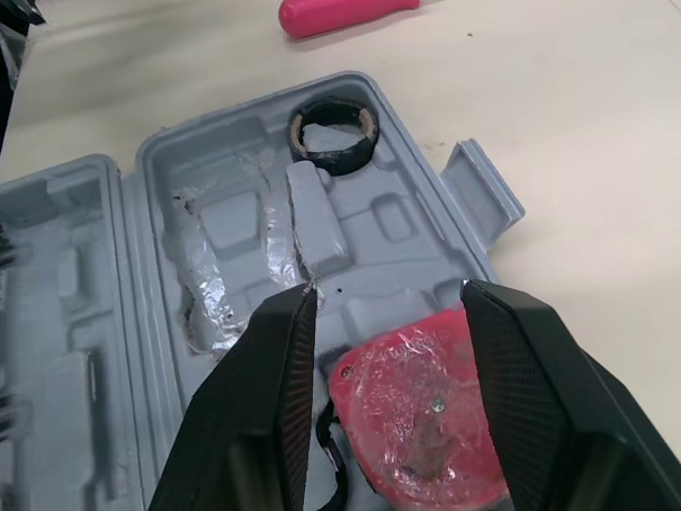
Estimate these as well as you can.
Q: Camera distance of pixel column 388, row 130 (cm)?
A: 20.7 centimeters
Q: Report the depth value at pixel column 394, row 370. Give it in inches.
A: 5.8 inches
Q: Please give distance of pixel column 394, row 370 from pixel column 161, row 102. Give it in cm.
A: 21.7 centimeters
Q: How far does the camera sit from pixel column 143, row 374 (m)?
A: 0.161 meters
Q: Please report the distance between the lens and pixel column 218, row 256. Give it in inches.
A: 7.7 inches
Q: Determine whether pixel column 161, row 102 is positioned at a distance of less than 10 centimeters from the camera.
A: no
